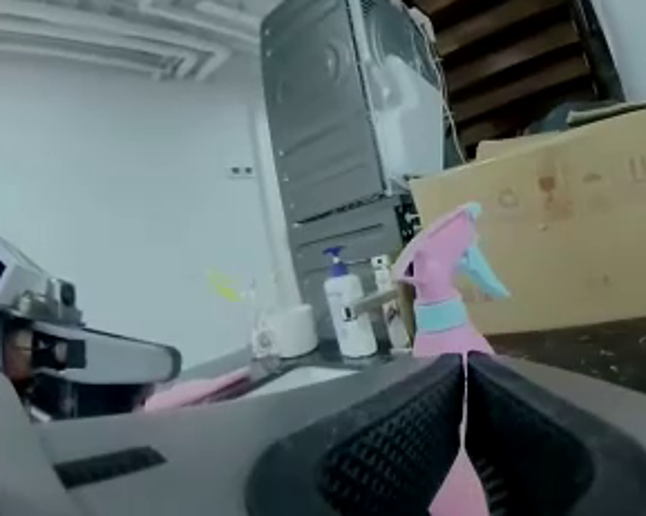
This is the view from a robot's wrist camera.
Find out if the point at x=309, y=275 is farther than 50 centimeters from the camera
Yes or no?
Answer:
Yes.
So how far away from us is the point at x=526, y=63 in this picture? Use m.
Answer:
Around 1.561 meters.
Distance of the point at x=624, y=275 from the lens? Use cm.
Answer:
Around 32.6 centimeters.
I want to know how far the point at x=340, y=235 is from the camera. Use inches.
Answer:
Around 42.1 inches.
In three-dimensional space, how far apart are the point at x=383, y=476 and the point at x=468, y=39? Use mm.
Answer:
Around 2127 millimeters.
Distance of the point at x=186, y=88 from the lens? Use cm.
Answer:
Around 252.1 centimeters.
